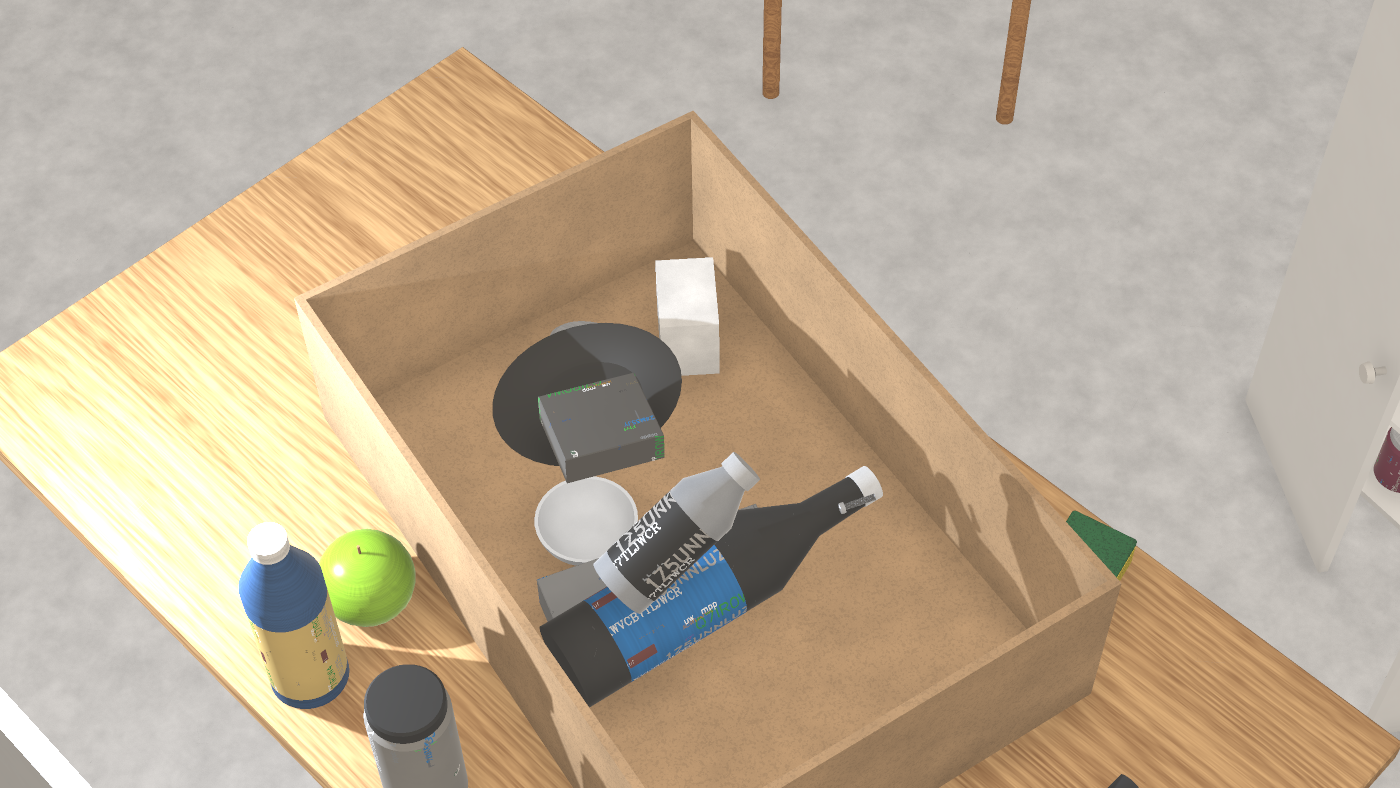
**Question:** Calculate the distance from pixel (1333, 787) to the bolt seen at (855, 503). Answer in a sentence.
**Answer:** Measured point to point, pixel (1333, 787) and the bolt seen at (855, 503) are 1.4 ft apart.

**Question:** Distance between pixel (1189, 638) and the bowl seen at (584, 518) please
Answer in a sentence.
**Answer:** The distance separating pixel (1189, 638) and the bowl seen at (584, 518) is roughly 1.7 ft.

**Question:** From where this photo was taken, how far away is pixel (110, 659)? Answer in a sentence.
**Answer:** The distance between the lens and pixel (110, 659) is 9.2 ft.

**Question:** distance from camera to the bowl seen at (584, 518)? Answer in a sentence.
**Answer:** From the lens, the bowl seen at (584, 518) is about 6.0 ft away.

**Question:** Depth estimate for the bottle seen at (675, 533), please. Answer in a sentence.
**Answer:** The camera is separated from the bottle seen at (675, 533) by 5.3 ft.

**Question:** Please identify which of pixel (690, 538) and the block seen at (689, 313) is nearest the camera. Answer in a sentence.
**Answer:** Measured from the camera, the closer of pixel (690, 538) and the block seen at (689, 313) is pixel (690, 538).

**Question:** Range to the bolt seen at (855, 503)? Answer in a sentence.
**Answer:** The distance between the camera and the bolt seen at (855, 503) comes out to 5.7 ft.

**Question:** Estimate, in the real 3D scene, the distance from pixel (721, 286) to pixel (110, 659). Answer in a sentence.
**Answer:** distance from pixel (721, 286) to pixel (110, 659) is roughly 4.0 ft

